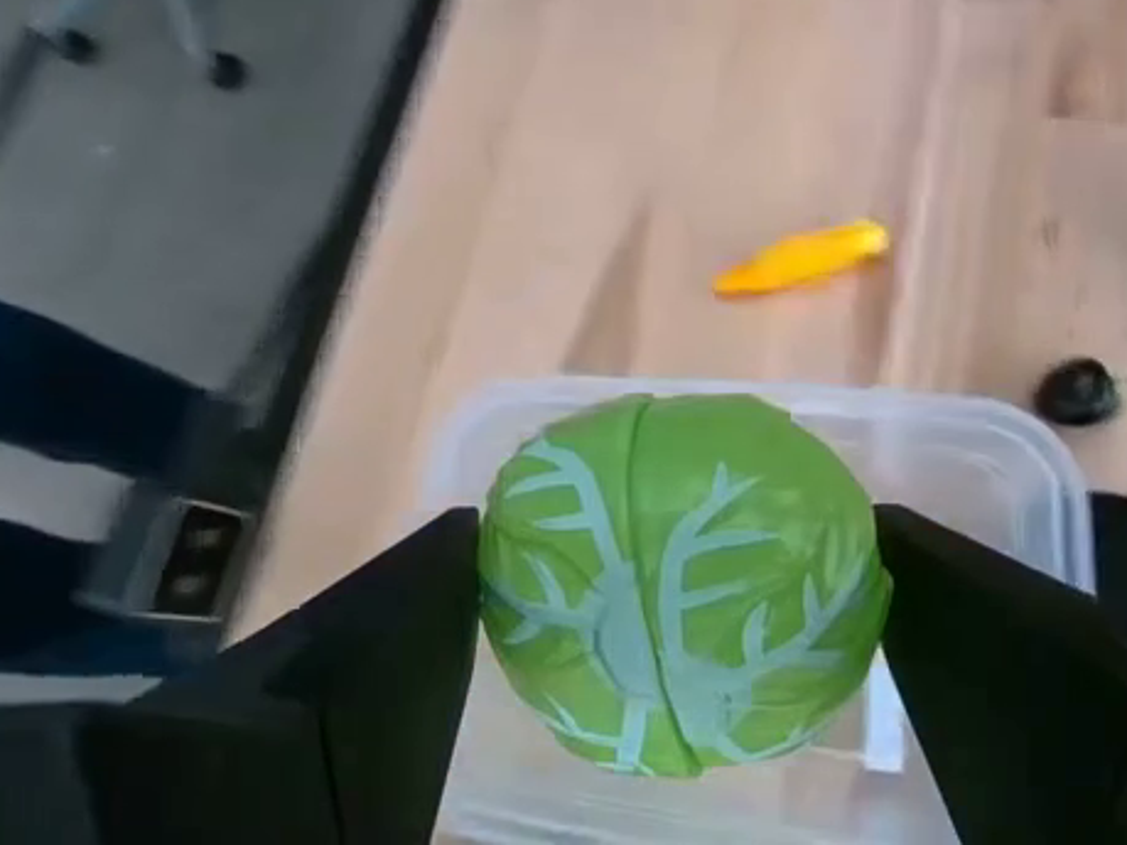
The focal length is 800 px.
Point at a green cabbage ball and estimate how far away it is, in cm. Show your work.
Pixel: (683, 576)
Edges: (484, 585), (890, 585)
Size in pixels = 890 - 484 = 406 px
Real size ≈ 4.8 cm
Depth = focal length * real size / size in pixels = 800 * 4.8 / 406 = 9.5 cm
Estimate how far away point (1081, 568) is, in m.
0.19
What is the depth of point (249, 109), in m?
1.48
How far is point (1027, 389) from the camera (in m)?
0.28
